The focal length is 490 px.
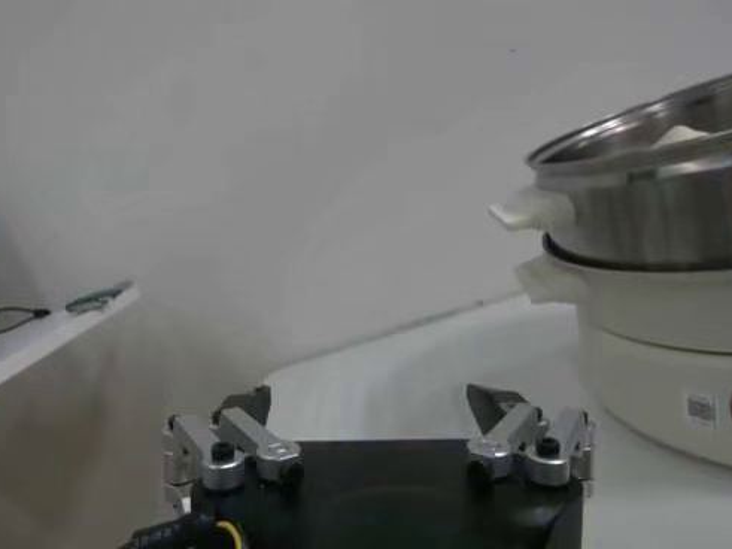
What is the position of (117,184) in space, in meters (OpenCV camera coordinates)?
(-0.372, -0.134, 0.713)

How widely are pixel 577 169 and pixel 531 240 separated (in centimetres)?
41.0

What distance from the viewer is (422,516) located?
0.14 meters

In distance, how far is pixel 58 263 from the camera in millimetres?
746

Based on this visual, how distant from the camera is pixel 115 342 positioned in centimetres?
77.6

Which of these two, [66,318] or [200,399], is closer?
[66,318]

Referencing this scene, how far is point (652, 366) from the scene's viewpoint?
33.3 centimetres

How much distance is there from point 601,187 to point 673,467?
0.657ft

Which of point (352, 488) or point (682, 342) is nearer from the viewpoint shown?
point (352, 488)

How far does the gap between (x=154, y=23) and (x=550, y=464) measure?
2.406ft

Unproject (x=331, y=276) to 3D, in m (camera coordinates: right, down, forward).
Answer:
(-0.052, 0.004, 0.736)

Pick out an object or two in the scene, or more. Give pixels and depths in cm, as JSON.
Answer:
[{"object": "steamer", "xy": [698, 164], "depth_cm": 25.9}]

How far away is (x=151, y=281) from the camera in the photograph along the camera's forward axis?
2.455 ft

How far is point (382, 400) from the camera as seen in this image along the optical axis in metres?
0.57

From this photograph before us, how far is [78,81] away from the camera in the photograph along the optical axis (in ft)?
2.23

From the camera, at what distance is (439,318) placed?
2.436 ft

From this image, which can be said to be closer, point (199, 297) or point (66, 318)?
point (66, 318)

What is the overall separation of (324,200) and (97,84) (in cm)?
36.2
